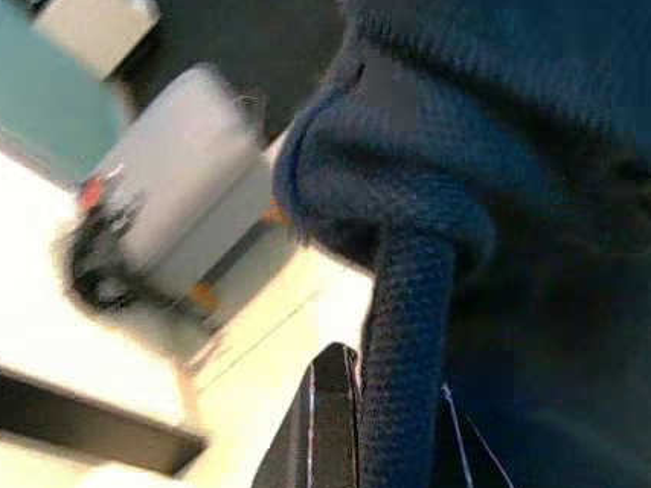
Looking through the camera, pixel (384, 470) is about 6.5 centimeters away.
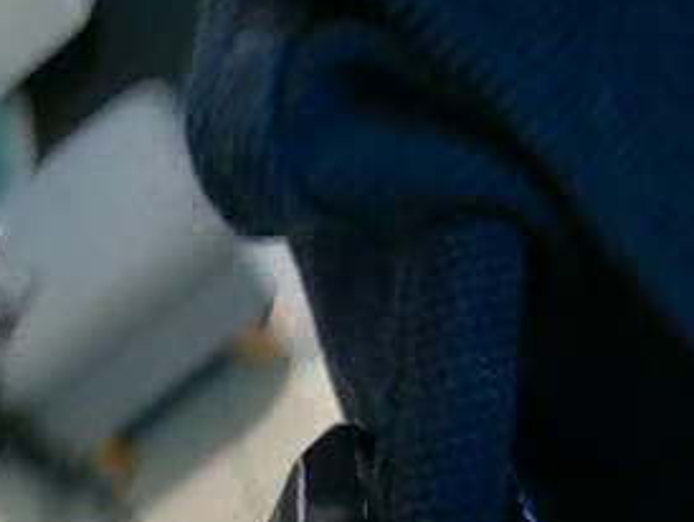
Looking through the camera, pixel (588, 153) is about 7.2 centimeters away.
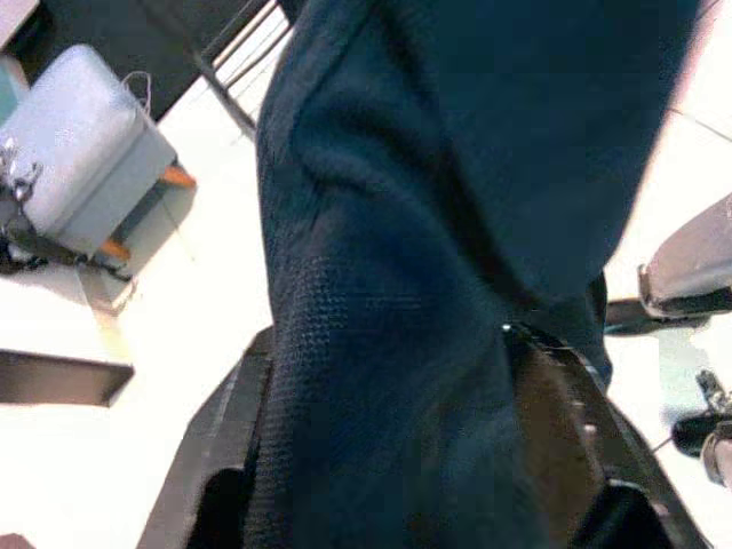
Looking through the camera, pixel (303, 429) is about 6.5 centimeters away.
